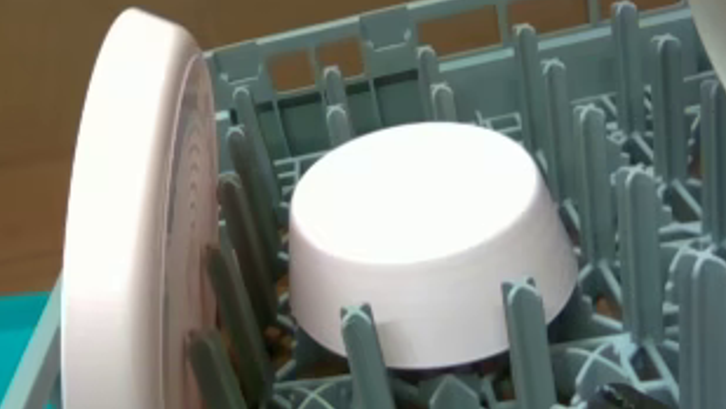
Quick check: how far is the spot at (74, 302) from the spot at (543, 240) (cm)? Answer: 17.4 cm.
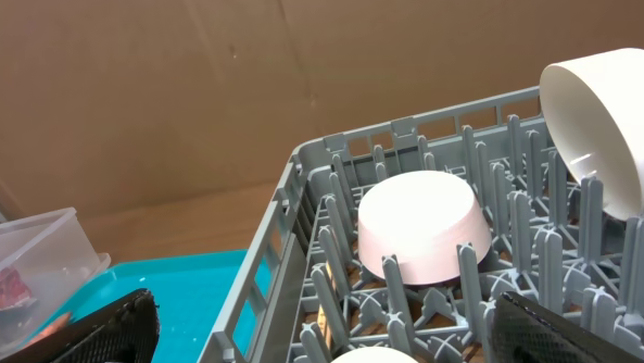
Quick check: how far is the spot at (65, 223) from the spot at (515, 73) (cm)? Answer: 68.6 cm.
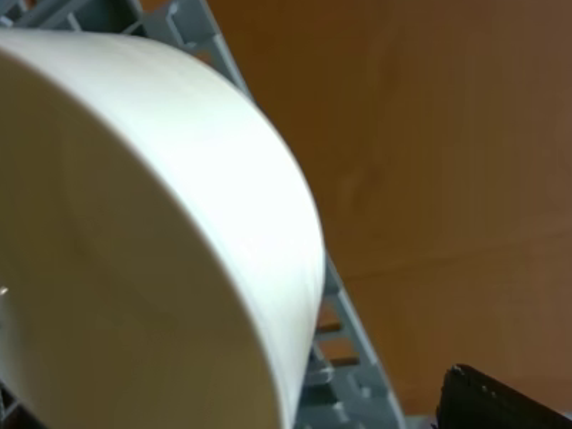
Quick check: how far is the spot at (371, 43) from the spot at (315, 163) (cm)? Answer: 13.1 cm.
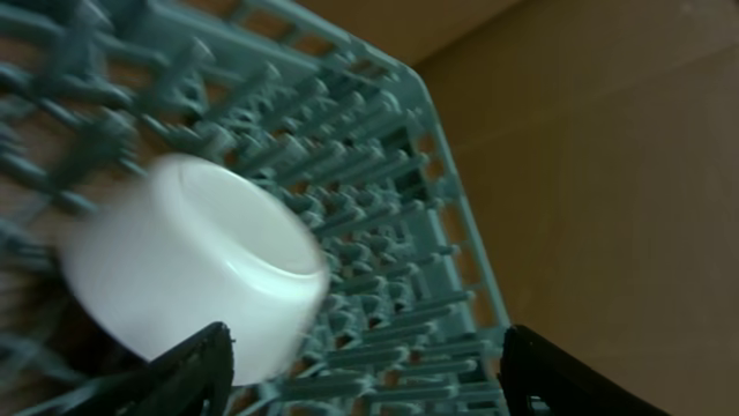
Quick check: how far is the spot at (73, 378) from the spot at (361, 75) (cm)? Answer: 35.3 cm.
